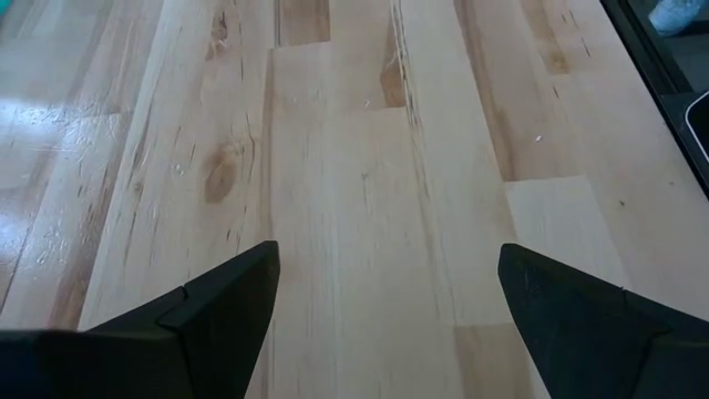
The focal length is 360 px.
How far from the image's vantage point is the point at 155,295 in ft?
0.588

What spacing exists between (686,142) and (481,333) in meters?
0.147

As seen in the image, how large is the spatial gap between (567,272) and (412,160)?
12.3cm

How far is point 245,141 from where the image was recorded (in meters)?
0.216

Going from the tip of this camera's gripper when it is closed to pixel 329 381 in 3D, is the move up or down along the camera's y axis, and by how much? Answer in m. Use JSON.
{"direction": "down", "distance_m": 0.059}

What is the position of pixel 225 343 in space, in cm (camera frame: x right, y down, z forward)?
(-2.7, 2.9, 7.3)

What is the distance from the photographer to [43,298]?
0.184 meters

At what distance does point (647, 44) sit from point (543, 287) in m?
0.220

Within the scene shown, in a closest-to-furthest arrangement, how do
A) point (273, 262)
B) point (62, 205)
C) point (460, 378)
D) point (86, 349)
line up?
point (86, 349), point (273, 262), point (460, 378), point (62, 205)

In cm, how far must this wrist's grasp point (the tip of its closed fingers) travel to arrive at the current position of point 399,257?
6.8

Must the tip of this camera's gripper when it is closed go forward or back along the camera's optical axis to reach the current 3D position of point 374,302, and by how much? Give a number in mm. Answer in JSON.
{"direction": "forward", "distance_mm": 58}

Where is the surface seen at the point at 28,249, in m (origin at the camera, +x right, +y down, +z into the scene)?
(-0.183, 0.027, 0.197)

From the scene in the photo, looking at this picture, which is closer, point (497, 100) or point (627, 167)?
point (627, 167)

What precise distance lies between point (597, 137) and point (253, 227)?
0.193 m

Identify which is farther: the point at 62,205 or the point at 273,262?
the point at 62,205

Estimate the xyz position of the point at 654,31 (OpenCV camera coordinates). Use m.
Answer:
(0.184, -0.106, 0.220)

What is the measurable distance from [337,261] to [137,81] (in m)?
0.194

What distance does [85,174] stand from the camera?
0.709 ft

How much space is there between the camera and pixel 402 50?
23.6cm

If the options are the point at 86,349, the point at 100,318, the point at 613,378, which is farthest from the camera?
the point at 100,318

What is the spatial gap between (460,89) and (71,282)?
0.794 ft

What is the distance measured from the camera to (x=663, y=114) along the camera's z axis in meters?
0.197

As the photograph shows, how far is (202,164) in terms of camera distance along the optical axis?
0.211 metres

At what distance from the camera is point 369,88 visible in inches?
8.83

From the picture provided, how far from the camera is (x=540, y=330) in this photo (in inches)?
3.40

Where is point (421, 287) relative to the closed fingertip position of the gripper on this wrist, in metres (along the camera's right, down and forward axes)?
(0.020, 0.021, 0.059)
